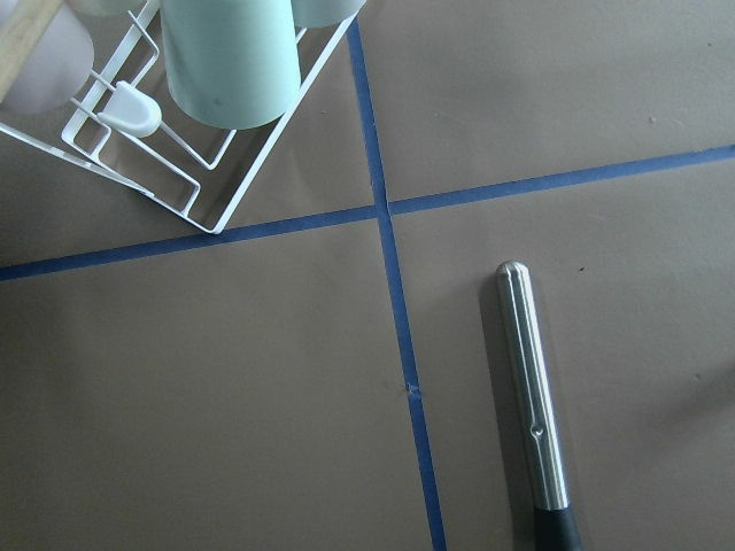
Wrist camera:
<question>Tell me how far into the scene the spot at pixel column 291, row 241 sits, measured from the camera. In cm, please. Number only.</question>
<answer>39.2</answer>
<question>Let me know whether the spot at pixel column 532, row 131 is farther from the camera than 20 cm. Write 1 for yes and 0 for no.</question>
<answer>1</answer>
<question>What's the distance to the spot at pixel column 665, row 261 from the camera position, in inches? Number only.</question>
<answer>15.4</answer>
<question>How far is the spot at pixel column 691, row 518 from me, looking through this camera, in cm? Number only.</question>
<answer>38.7</answer>
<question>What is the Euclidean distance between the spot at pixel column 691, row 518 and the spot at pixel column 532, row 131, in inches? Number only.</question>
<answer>12.0</answer>
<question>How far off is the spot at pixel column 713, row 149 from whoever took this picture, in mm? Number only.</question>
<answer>391</answer>
